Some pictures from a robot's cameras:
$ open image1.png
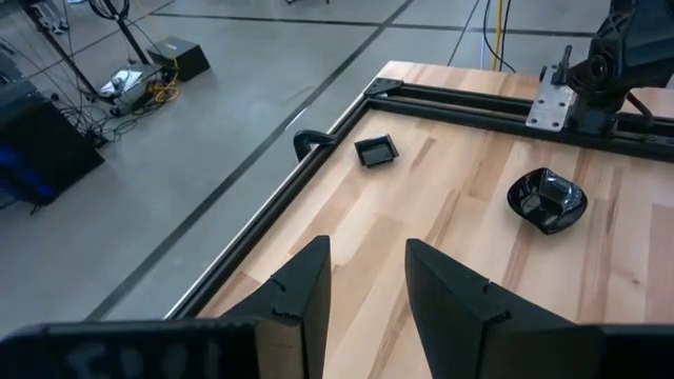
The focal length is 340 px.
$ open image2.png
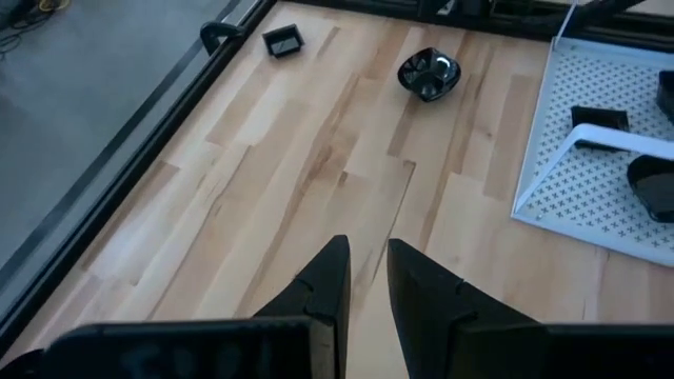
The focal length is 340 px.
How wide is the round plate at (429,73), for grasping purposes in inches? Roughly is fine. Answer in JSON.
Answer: {"result_in": 3}
